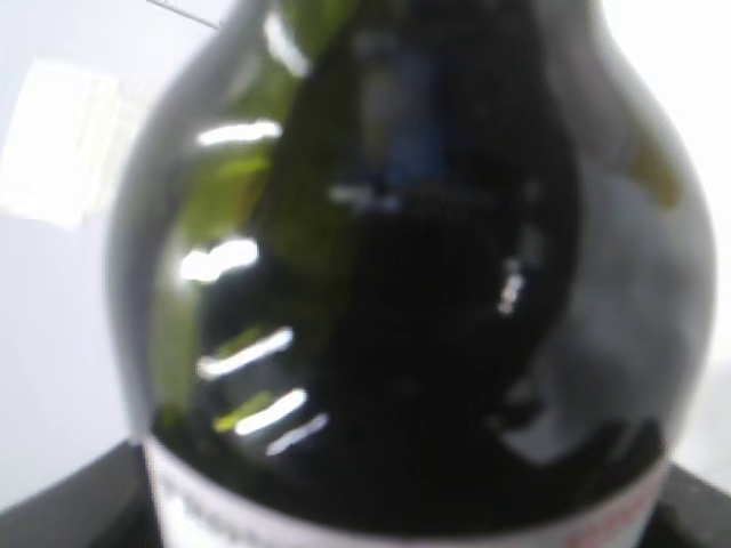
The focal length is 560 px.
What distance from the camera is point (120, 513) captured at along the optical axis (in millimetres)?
66

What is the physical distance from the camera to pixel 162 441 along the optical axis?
0.09 m

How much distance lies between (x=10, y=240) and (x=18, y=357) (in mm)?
62

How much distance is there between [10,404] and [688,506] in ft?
1.03

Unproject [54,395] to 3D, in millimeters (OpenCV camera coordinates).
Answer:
(-166, 73, 298)

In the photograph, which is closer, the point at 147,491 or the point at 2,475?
the point at 147,491

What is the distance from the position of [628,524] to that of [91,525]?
0.07m

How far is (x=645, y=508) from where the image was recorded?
70 millimetres

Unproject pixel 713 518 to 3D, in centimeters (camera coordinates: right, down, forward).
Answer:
(4.1, 3.1, 6.7)

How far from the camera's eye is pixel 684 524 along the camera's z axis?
2.59 inches

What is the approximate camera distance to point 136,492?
0.07 meters

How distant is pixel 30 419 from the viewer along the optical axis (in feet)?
0.96

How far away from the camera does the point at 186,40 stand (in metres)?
0.37

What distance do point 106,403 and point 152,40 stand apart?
0.735 ft

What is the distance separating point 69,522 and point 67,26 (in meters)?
0.35

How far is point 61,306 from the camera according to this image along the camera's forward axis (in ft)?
0.99

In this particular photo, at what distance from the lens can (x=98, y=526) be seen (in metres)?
0.06

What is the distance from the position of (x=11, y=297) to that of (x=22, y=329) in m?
0.02

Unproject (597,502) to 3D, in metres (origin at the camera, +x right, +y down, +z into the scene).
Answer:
(0.033, 0.035, 0.081)
